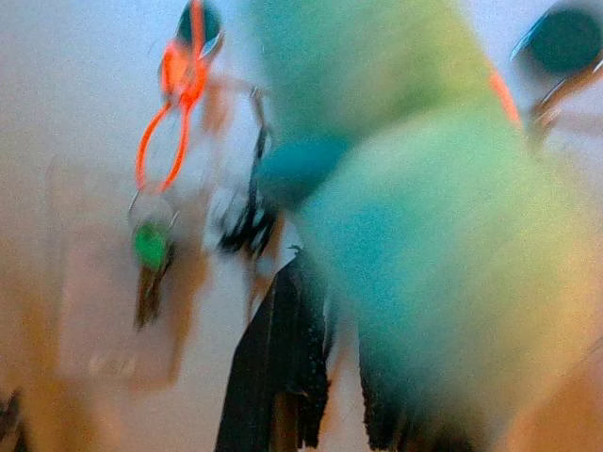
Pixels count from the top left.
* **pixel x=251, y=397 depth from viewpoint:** 6.8 centimetres
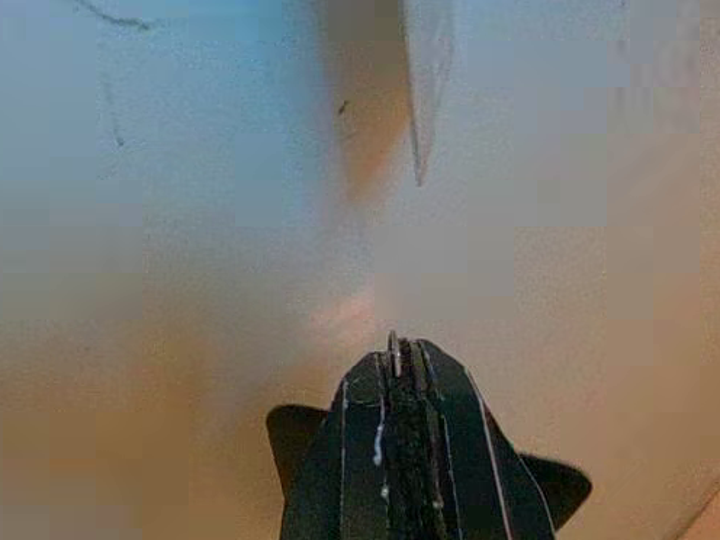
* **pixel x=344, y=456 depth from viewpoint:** 7.6 centimetres
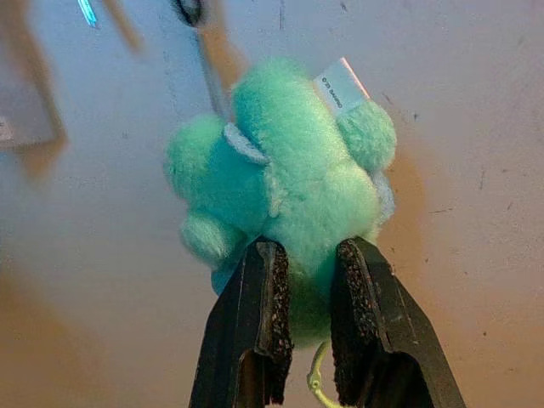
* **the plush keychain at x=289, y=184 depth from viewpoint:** 9.7 centimetres
